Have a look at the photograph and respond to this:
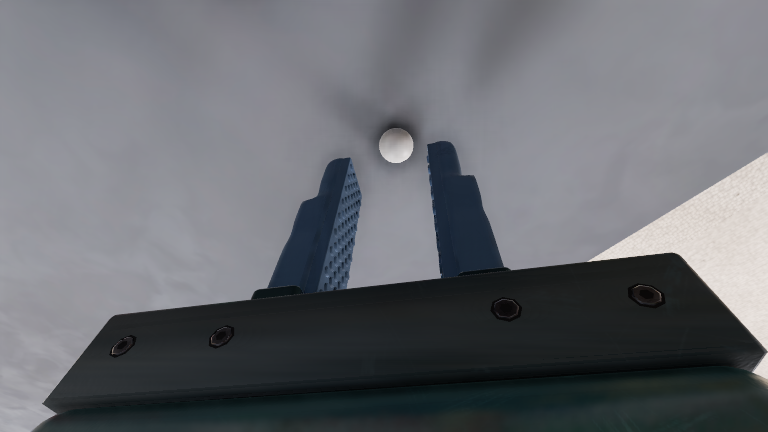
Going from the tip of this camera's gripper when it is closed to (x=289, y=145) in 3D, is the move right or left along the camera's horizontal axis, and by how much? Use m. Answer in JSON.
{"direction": "left", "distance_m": 0.050}

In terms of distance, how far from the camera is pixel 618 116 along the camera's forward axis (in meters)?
0.162

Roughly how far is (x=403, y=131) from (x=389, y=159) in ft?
0.046

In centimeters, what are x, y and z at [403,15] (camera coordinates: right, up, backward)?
(0.8, 7.9, -14.2)

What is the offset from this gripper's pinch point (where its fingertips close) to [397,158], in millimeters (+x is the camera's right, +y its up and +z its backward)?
(2, 7, -13)

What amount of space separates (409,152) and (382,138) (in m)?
0.014

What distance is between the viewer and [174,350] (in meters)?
0.066

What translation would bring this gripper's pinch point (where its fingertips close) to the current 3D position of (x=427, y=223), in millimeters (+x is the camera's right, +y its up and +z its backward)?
(21, -23, -50)

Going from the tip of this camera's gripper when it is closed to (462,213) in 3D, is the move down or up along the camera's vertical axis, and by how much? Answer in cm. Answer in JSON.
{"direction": "down", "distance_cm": 1.8}

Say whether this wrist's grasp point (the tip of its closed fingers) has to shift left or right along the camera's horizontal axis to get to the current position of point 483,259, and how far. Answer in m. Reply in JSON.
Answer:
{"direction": "right", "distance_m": 0.020}

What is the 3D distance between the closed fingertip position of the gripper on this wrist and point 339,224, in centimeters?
4.4

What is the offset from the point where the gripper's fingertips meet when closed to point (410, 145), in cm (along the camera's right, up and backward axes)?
(0.8, 1.3, -1.2)

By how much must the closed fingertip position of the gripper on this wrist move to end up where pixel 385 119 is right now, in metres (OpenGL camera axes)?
(-0.003, 0.026, -0.016)

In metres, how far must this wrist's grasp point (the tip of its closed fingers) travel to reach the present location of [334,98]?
0.044

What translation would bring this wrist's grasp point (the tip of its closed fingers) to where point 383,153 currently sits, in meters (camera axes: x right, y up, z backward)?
(-0.004, 0.010, -0.014)

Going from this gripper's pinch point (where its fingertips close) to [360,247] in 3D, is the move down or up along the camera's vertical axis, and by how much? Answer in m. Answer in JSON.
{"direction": "down", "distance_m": 0.038}

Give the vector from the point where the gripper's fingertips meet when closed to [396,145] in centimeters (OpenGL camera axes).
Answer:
(0.2, 1.3, -0.9)

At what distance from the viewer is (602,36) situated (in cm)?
14.3

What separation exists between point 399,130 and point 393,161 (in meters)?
0.014

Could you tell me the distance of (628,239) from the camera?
1.045m
